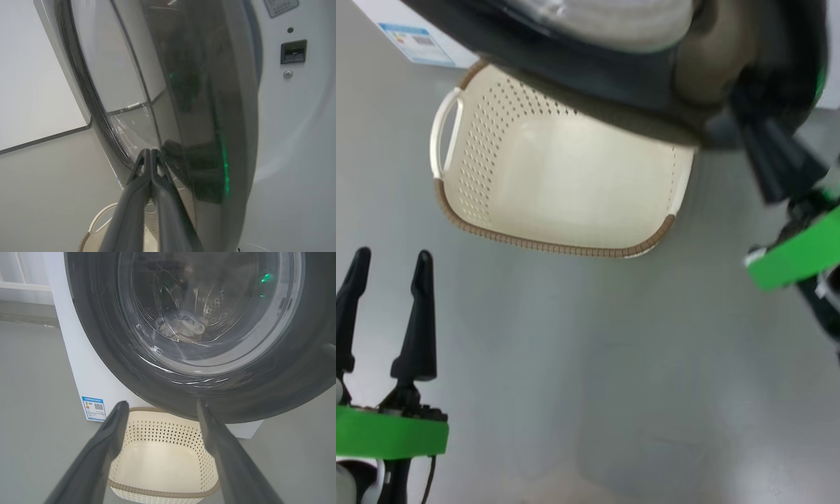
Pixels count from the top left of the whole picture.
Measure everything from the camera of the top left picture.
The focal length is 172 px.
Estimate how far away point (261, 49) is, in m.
0.17
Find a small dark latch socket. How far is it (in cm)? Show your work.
Position in the image: (294, 50)
Endpoints: (293, 41), (293, 63)
Size in pixels = 63 - 41 = 22 px
Actual size ≈ 1.9 cm
Distance from the camera = focal length × actual size / size in pixels = 172 × 1.9 / 22 = 14.9 cm
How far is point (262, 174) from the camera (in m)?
0.22
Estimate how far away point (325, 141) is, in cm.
15.6
